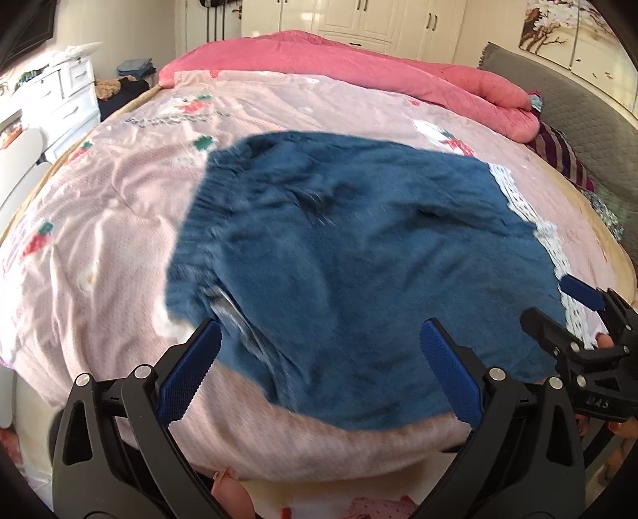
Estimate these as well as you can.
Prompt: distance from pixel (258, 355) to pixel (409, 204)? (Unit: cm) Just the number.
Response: 18.4

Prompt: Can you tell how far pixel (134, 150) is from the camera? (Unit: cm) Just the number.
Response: 28.3

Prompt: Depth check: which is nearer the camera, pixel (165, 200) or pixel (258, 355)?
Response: pixel (258, 355)

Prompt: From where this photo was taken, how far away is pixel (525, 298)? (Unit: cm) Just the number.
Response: 18.8

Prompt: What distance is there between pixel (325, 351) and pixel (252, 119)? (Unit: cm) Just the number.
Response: 39.1

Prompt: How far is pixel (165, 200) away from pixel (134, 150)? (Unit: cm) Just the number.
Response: 17.3

